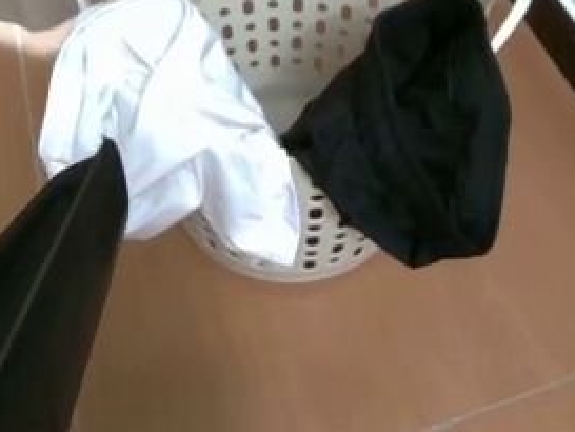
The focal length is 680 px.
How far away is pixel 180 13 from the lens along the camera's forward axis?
24.72 inches

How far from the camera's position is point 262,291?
887 millimetres

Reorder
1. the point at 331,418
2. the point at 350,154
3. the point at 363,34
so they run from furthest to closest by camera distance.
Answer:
the point at 363,34 → the point at 331,418 → the point at 350,154

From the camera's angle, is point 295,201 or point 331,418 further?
point 331,418

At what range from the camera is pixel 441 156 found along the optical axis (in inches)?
22.56

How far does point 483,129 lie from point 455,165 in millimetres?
38

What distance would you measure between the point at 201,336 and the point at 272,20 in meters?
0.431

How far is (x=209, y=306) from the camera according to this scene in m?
0.876

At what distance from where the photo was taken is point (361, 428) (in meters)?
0.791

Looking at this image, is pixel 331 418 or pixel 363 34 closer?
pixel 331 418

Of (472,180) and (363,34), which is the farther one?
(363,34)

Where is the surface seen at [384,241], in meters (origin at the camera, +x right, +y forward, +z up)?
(0.088, 0.610, -0.023)

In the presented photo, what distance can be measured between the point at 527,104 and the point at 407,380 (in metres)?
0.510

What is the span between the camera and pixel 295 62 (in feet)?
3.241

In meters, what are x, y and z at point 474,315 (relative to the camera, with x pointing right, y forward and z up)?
(0.243, 0.871, -0.128)

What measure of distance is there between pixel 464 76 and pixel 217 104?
0.223m

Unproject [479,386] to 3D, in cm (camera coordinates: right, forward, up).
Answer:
(23.3, 81.7, -20.6)

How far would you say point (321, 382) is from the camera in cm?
82.2

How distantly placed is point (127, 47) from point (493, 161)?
1.153ft

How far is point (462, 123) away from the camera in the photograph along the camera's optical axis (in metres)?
0.574

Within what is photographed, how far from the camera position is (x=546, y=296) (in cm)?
88.4

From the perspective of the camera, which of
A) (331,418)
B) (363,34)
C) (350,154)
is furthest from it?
(363,34)

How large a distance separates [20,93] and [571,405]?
2.951 feet
